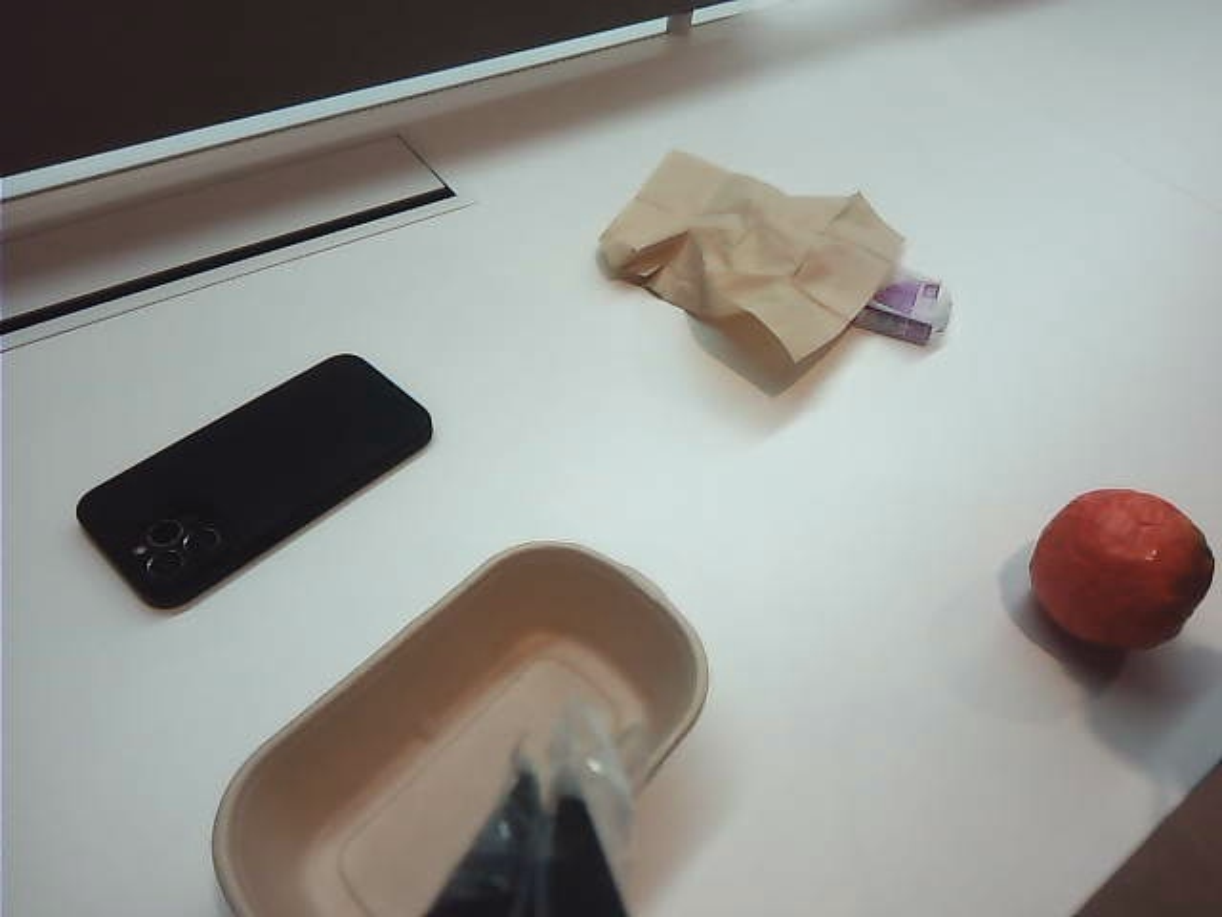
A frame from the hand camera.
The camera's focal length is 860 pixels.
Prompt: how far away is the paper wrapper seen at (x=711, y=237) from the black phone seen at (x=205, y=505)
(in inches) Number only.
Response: 13.8

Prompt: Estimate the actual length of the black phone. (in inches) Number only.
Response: 6.5

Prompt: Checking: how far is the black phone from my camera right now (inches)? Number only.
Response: 16.9

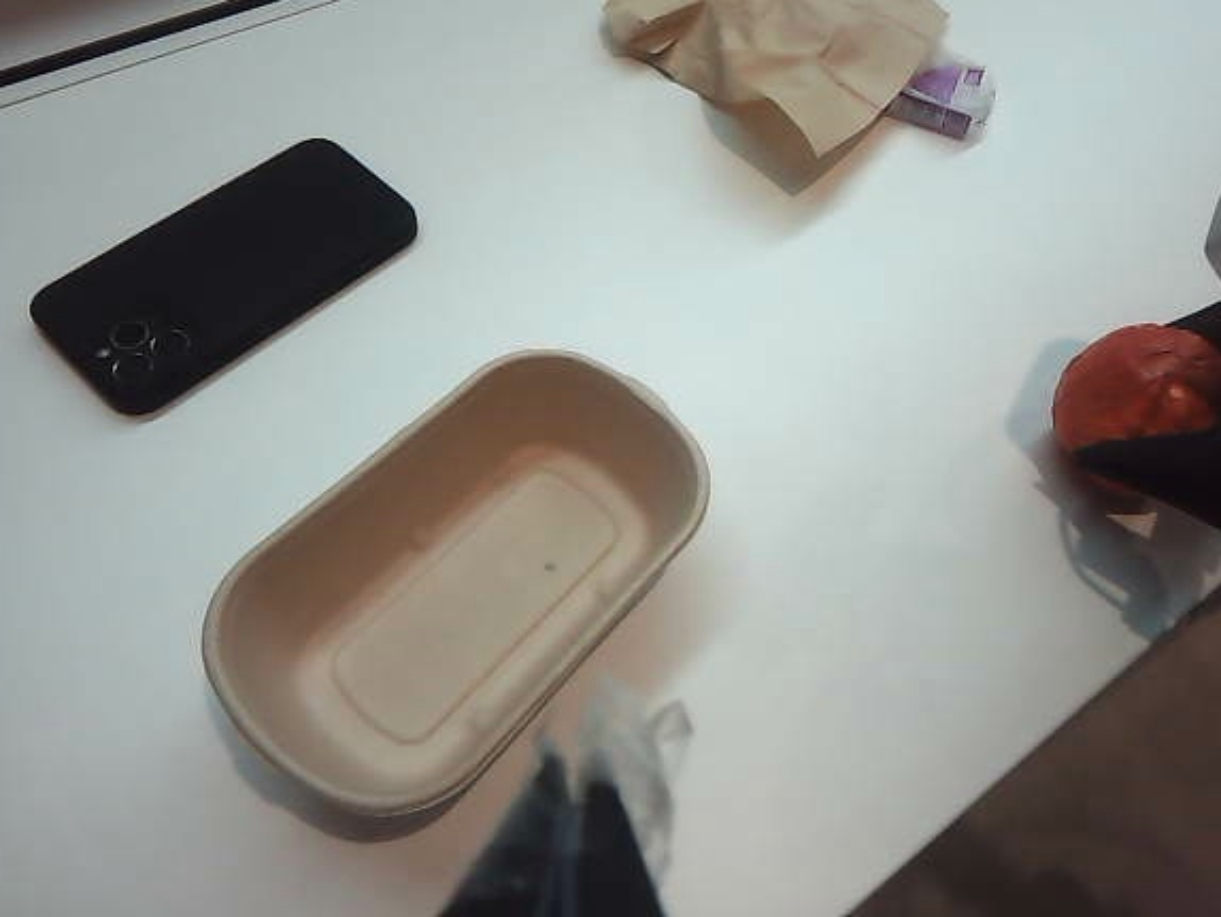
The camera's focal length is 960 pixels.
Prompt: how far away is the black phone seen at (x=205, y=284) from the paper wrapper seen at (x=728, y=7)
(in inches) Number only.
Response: 13.1

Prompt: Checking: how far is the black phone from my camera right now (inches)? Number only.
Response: 17.6

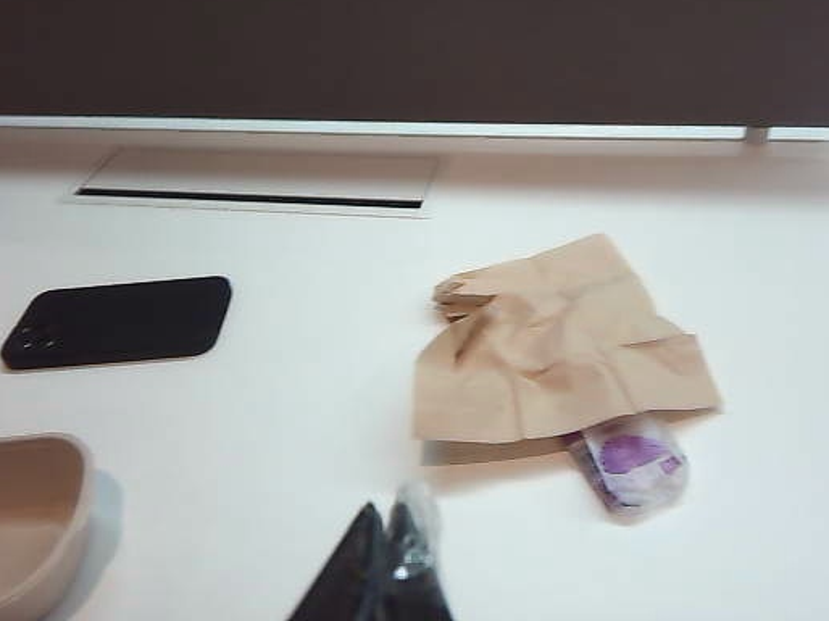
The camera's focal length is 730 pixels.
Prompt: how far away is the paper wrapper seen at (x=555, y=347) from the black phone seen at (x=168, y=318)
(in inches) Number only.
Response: 12.0

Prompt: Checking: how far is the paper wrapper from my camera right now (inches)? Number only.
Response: 19.5

